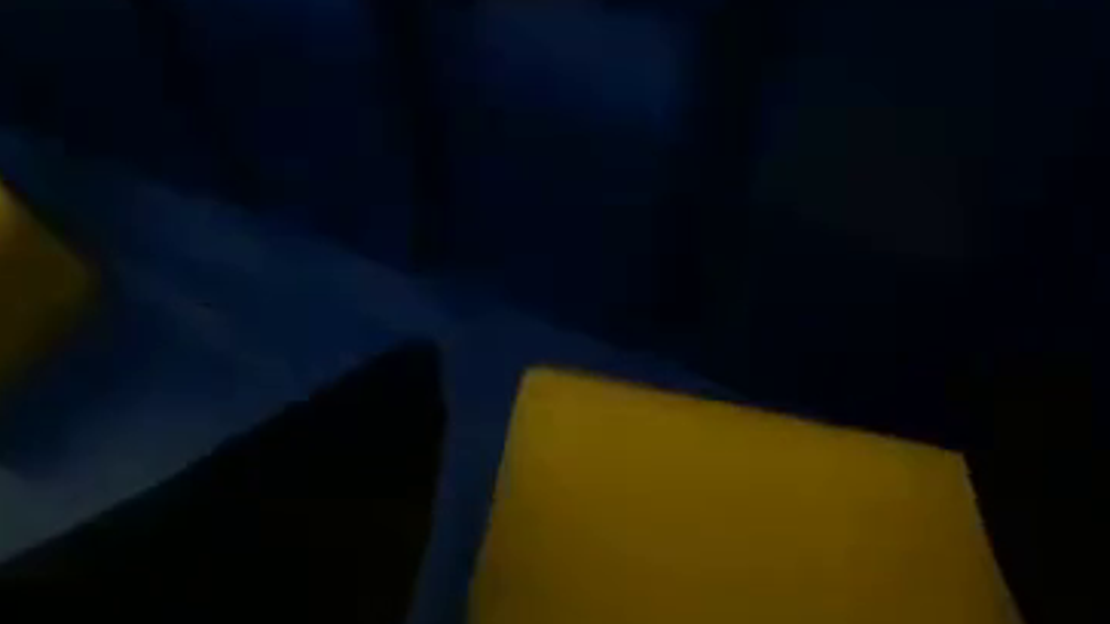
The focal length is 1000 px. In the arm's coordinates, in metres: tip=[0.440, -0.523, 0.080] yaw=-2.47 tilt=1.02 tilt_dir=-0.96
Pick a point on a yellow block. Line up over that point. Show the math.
Yellow block: pixel (741, 558)
Spot straight below the gripper: (707, 389)
Error right in the picture ≈ 0.003 m
Error up in the picture ≈ -0.017 m
Picture right, in the arm's axes = (cos(yaw), sin(yaw)) = (cos(-2.47), sin(-2.47)) = (-0.783, -0.622)
Picture up, in the arm's axes = (-sin(yaw), cos(yaw)) = (0.622, -0.783)
Move = error right * picture right + error up * picture up = 0.003 * (-0.783, -0.622) + (-0.017) * (0.622, -0.783) = (-0.013, 0.011) m
New position = tip + move = (0.440, -0.523) + (-0.013, 0.011) = (0.427, -0.512) m
Distance to move = sqrt((-0.013)^2 + 0.011^2) = 0.017 m
Already lined up (within 0.02 m)? 0.017 < 0.02, so yes
